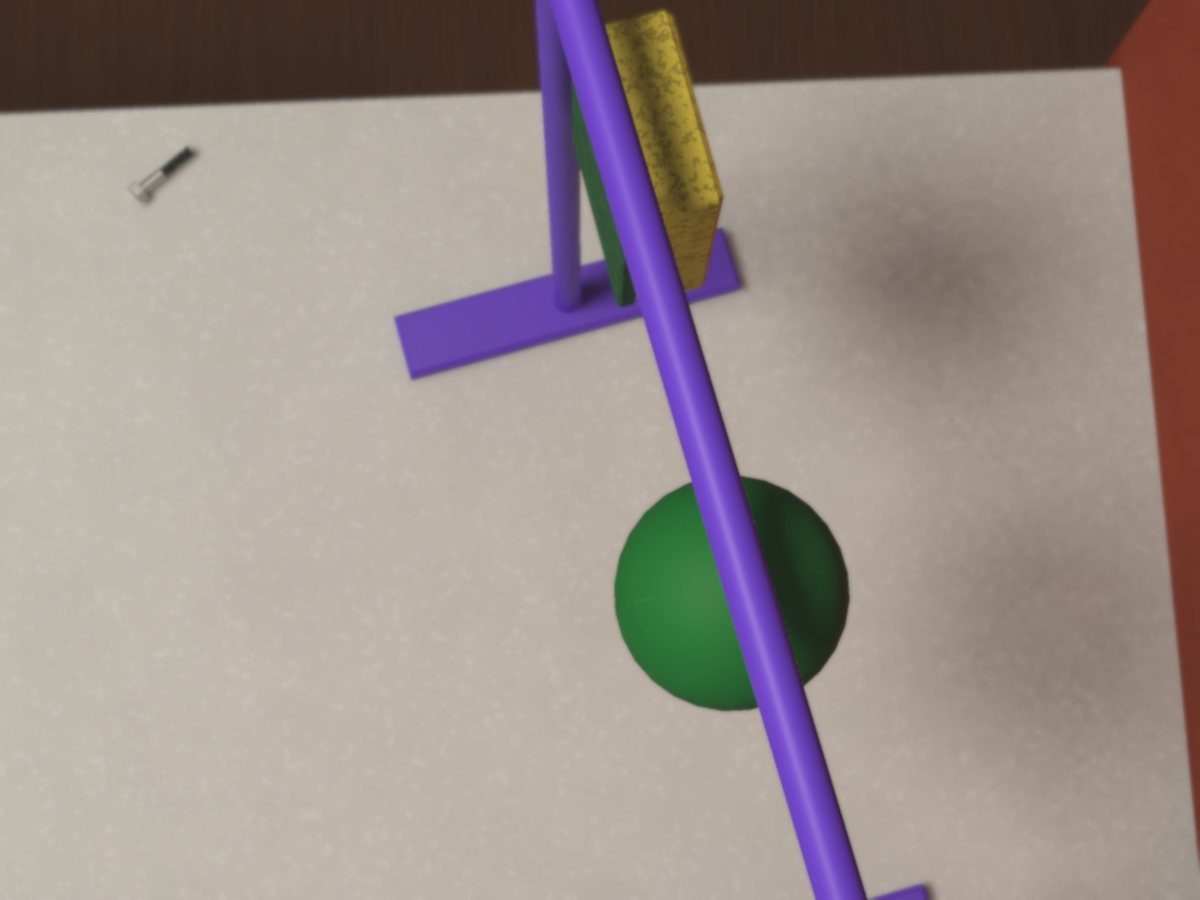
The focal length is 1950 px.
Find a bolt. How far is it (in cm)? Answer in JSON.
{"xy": [159, 175], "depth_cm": 92.2}
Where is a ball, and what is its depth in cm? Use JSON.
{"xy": [693, 603], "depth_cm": 52.2}
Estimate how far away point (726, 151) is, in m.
0.934
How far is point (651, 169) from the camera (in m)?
0.552
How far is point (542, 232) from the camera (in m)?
0.926
